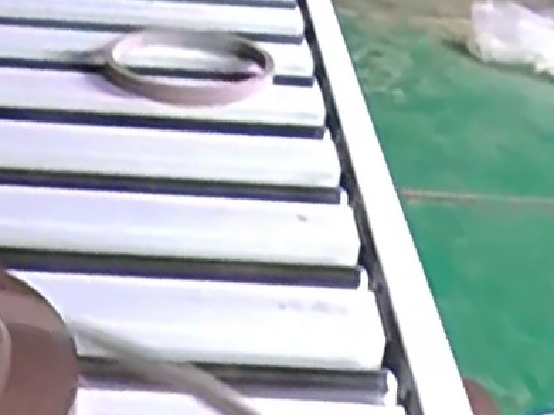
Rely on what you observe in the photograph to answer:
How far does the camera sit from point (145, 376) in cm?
86.1

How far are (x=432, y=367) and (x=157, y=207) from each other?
0.307 metres

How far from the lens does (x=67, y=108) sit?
4.222 feet

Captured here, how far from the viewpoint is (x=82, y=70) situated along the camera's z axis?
1.359 metres

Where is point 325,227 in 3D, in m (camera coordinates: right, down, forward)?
(0.048, 0.020, 1.080)

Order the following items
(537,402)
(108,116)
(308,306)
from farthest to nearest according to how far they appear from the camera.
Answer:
(537,402)
(108,116)
(308,306)

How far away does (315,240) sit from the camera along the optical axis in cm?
106.9

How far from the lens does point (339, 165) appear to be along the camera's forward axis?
1.252m

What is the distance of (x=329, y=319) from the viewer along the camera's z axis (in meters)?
0.941

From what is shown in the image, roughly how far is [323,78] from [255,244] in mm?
465

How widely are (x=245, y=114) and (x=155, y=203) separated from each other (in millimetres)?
326

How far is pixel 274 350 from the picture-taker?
34.81 inches

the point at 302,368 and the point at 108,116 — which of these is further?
the point at 108,116

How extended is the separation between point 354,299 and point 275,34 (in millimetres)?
658

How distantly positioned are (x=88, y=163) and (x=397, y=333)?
416 mm

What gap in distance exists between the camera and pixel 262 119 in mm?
1336

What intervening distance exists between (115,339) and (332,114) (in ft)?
1.973

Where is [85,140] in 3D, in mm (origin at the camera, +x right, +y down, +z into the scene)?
(-216, -76, 1201)

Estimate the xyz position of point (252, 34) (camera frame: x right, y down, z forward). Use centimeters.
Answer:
(-3.4, -24.3, 151.0)

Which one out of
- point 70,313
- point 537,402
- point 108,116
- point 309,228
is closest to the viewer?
point 70,313

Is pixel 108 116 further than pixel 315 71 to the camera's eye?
No

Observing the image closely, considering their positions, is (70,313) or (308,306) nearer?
(70,313)

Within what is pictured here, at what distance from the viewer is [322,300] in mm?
965
